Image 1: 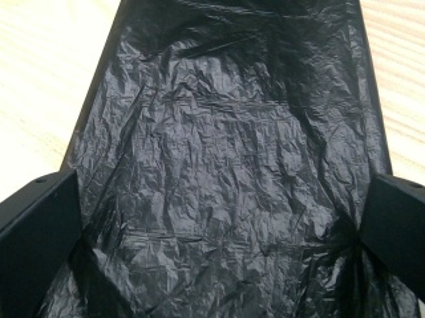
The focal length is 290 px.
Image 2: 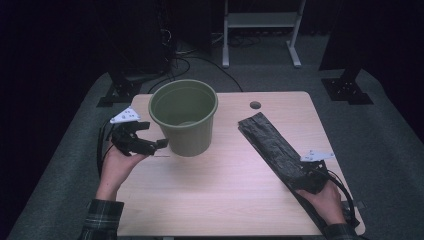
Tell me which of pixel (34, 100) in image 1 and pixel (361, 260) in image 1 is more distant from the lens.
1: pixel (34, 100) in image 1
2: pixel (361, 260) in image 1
1
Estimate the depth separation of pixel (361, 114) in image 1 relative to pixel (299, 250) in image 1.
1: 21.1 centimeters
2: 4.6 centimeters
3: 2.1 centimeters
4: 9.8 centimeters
3
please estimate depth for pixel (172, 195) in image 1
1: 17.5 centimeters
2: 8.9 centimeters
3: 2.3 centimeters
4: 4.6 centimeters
2
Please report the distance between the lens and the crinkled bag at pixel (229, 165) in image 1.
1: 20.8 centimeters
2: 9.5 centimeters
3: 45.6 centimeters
2
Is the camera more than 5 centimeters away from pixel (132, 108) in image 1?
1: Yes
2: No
1
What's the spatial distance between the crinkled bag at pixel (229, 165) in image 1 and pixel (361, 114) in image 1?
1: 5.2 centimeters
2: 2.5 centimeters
1
